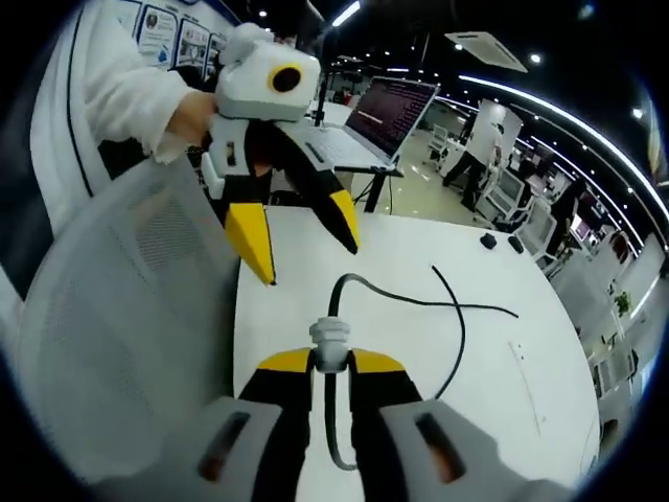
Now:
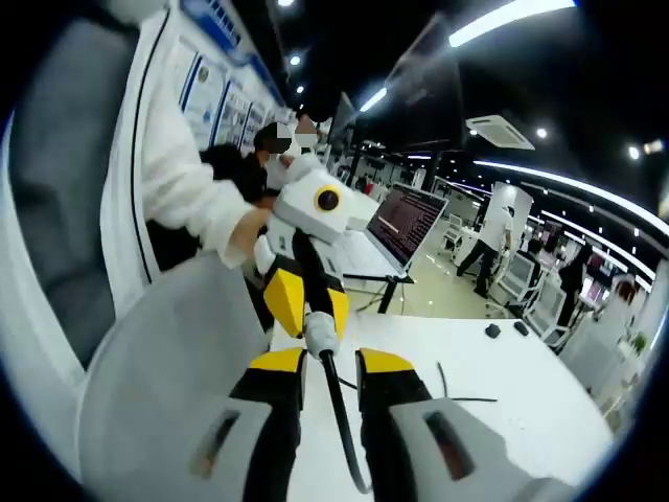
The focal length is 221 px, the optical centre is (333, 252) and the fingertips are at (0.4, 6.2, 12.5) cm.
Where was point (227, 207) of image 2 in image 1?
[163, 95]
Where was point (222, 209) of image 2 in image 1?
[157, 99]
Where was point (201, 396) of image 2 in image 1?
[166, 331]
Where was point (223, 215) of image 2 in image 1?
[158, 105]
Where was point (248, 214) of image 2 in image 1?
[189, 98]
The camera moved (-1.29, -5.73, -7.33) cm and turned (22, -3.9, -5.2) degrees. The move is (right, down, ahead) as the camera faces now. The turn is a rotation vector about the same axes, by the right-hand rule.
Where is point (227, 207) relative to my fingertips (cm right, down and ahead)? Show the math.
Same point in image 1: (163, 95)
Lens distortion: too large to triangulate
Depth ≈ 28.4 cm
Right of the camera ≈ -15.1 cm
Down from the camera ≈ -6.4 cm
From the fingertips = (right, down, depth) - fingertips = (-15.1, -6.4, 28.4) - (0.4, 6.2, 12.5) = (-15.5, -12.6, 15.9) cm
If I closed now, would that point be between the fingertips? no
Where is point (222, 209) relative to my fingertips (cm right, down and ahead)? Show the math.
Same point in image 1: (157, 99)
Lens distortion: too large to triangulate
Depth ≈ 28.2 cm
Right of the camera ≈ -15.9 cm
Down from the camera ≈ -6.1 cm
From the fingertips = (right, down, depth) - fingertips = (-15.9, -6.1, 28.2) - (0.4, 6.2, 12.5) = (-16.3, -12.3, 15.7) cm
If I closed now, would that point be between the fingertips? no
